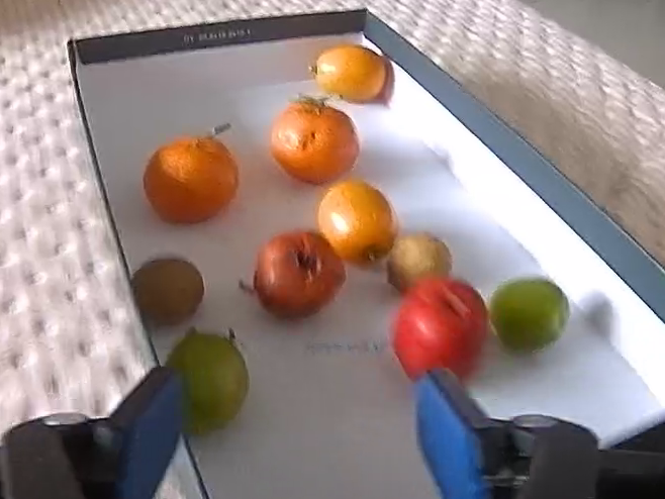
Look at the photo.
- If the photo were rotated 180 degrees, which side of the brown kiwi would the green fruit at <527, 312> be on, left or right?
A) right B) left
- B
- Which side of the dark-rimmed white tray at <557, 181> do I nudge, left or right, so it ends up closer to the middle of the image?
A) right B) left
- A
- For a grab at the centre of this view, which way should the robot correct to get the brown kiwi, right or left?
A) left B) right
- A
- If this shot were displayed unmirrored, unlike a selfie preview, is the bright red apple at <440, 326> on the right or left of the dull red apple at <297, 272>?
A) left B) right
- B
